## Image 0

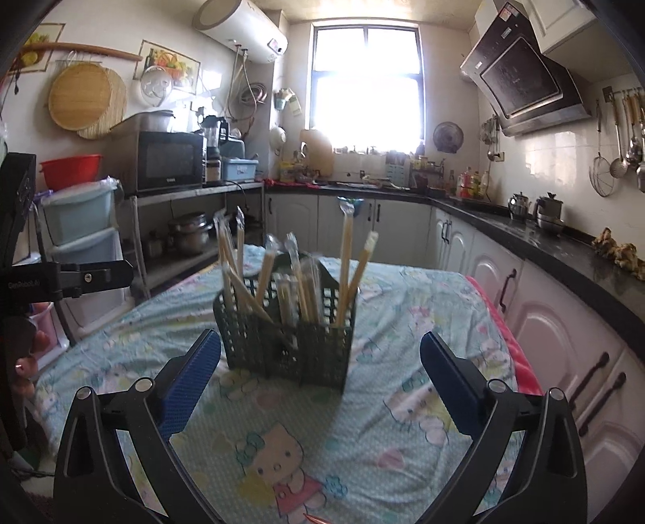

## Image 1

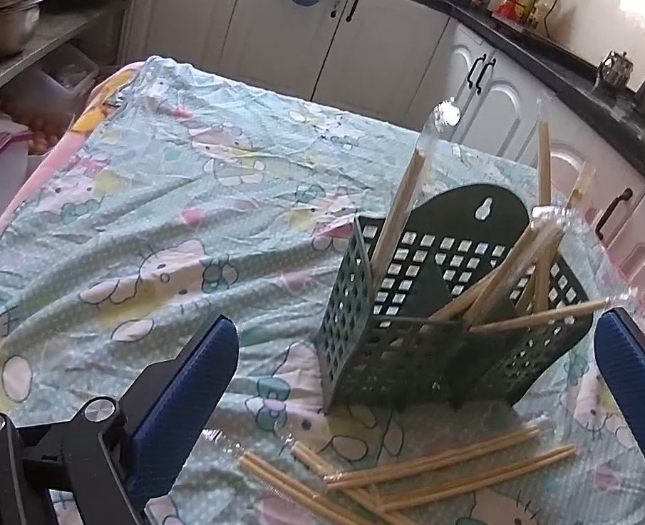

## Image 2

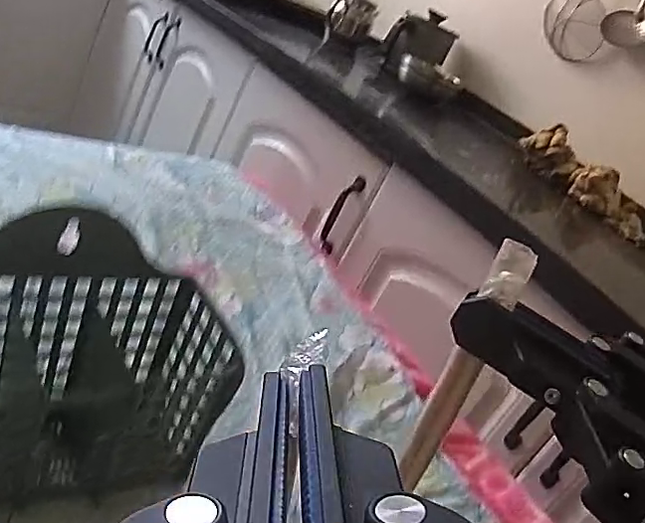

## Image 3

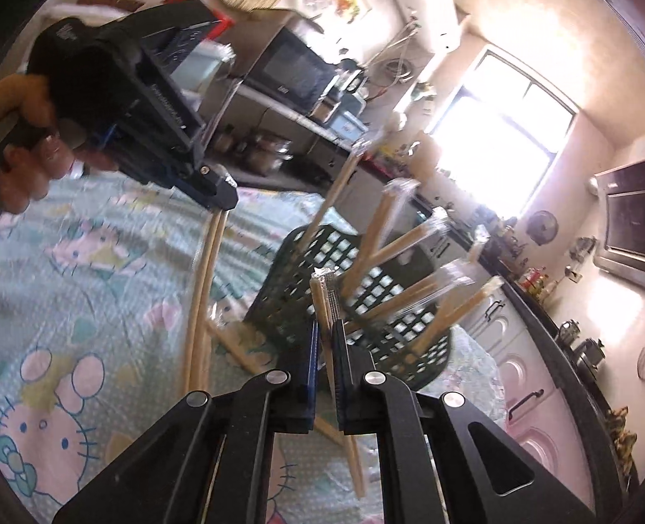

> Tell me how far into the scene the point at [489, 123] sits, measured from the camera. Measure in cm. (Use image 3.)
It's roughly 172.6 cm from the lens.
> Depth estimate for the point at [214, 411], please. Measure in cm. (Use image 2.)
Somewhere near 34.1 cm.
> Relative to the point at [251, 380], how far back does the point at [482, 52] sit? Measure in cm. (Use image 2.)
Close to 84.4 cm.
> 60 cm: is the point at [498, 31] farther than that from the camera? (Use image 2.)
yes
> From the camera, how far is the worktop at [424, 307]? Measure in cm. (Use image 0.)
50.1 cm.
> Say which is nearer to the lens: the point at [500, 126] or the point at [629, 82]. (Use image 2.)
I'd say the point at [629, 82].
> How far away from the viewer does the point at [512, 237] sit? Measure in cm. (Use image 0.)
Its depth is about 51.0 cm.
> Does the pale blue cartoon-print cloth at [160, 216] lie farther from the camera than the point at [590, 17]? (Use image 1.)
no
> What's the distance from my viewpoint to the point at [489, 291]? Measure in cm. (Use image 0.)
Its depth is about 66.1 cm.
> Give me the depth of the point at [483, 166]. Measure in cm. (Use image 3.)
Looks like 182.8 cm.
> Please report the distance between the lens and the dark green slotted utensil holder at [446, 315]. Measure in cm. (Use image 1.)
Roughly 25.6 cm.
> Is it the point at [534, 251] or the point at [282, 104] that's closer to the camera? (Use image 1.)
The point at [534, 251], by the look of it.
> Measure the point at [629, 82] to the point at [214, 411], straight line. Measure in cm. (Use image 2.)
I'd say 109.4 cm.
